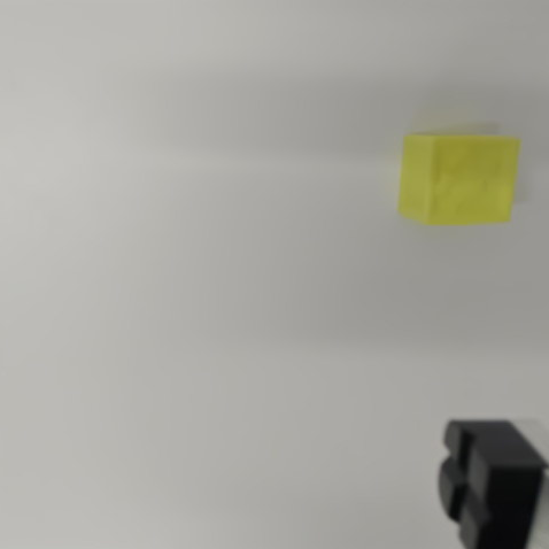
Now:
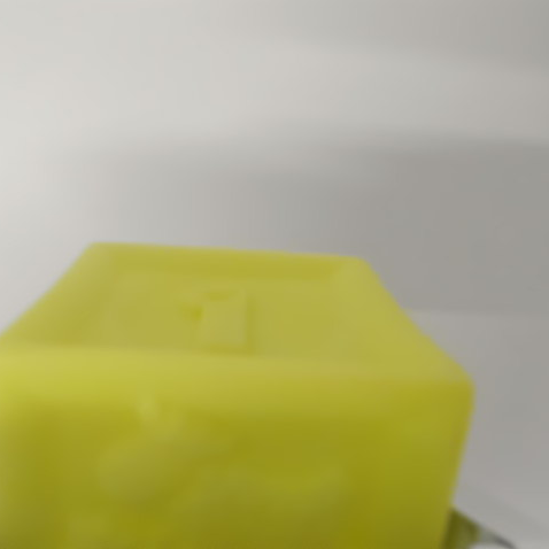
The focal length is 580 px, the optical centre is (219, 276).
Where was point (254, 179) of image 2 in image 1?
[457, 125]
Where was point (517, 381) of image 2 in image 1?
out of view
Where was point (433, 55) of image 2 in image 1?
[548, 56]
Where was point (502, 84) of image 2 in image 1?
out of view
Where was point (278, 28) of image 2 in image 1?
[472, 47]
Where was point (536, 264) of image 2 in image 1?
out of view
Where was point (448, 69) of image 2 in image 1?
out of view
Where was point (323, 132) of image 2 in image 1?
[493, 98]
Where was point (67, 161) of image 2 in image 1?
[360, 122]
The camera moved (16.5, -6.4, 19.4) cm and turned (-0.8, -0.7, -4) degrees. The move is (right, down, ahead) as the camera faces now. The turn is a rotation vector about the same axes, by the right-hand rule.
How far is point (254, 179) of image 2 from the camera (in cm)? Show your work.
In image 1: (457, 125)
Lens distortion: small
Without the rotation = (457, 125) rotated by (0.8, 0.7, 4) degrees = (477, 133)
Shift in x = 477 - 254 = 223 px
Pixels from centre = 477 - 219 = 258 px
Depth = (focal length * move right - pixels from centre * move ahead) / shift = (580 * 16.5 - 258 * 19.4) / 223 = (9570 - 5005.2) / 223 = 4564.8 / 223 = 20.5 cm
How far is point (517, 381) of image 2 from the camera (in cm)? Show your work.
In image 1: out of view, so can't triangulate
Depth by eye: about 23.3 cm
